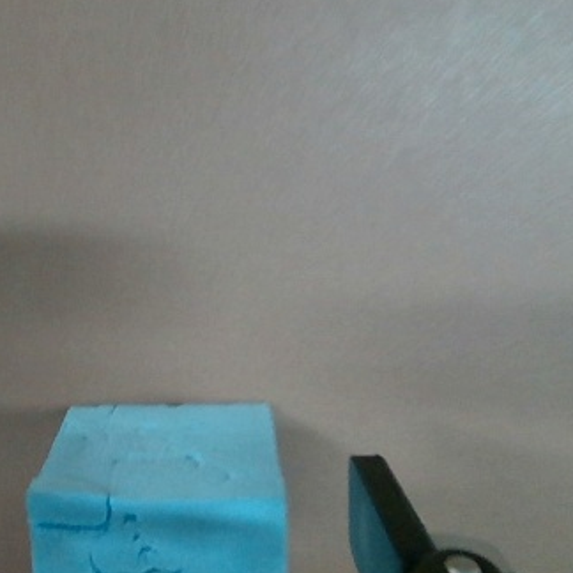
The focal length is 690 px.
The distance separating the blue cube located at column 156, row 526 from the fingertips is 0.7 in.
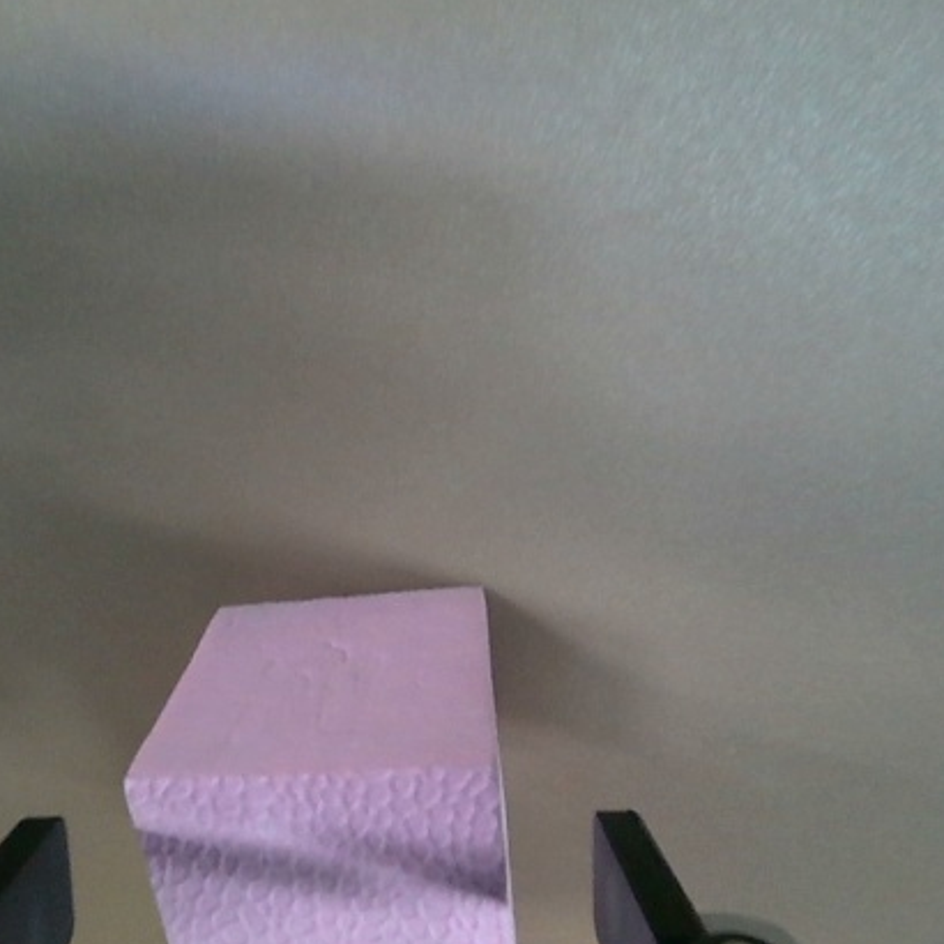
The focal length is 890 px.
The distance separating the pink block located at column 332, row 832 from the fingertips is 1.1 in.
